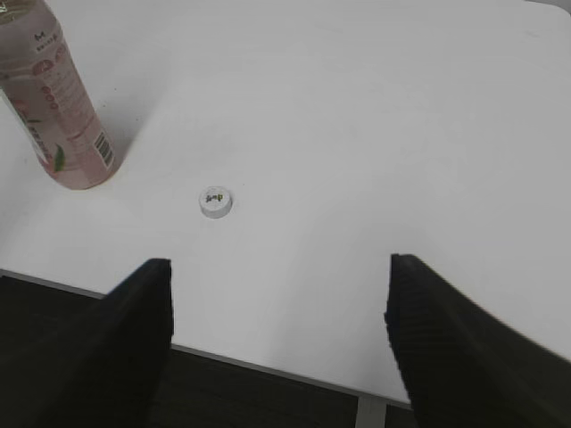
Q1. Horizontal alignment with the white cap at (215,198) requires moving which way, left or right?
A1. I'd say left.

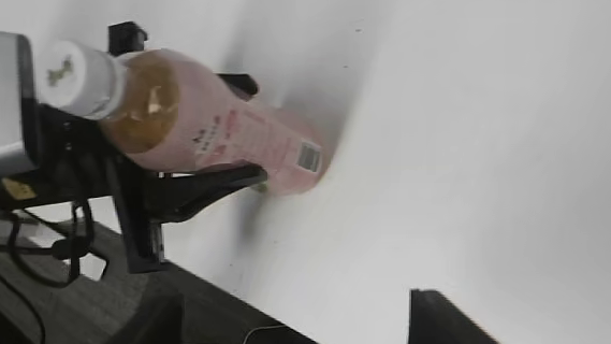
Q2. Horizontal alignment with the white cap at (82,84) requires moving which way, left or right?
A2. I'd say left.

